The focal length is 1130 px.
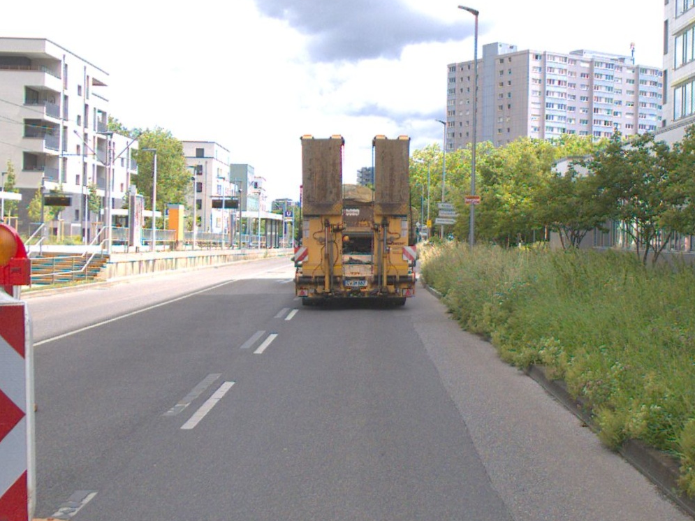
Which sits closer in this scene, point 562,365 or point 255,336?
point 562,365

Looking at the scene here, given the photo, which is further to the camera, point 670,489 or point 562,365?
point 562,365

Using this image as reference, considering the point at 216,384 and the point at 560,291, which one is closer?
the point at 216,384

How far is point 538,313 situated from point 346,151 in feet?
33.6

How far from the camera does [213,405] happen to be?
10.4 meters

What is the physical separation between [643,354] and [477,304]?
813 cm

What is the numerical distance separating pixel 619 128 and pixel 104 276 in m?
18.0

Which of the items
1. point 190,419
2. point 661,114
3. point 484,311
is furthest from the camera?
point 661,114

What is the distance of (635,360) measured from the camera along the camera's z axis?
9.95 metres

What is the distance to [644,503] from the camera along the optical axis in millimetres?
6530

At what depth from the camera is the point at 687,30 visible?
7146cm

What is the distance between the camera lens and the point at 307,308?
81.9 feet

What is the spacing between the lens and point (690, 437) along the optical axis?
660cm

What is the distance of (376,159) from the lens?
23403 millimetres

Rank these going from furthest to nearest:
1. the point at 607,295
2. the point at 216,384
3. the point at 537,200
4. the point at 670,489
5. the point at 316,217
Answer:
the point at 537,200
the point at 316,217
the point at 607,295
the point at 216,384
the point at 670,489

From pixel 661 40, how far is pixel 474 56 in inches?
1815

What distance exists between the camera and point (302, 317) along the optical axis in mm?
21772

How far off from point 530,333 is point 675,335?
205 cm

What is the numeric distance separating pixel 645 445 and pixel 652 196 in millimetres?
19998

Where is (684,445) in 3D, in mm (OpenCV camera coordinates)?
(2169, 1135, 7164)

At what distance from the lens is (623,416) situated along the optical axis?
822 cm

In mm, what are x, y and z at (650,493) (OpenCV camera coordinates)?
(1859, 1361, 6850)

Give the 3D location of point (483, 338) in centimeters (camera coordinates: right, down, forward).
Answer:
(207, 113, 1706)
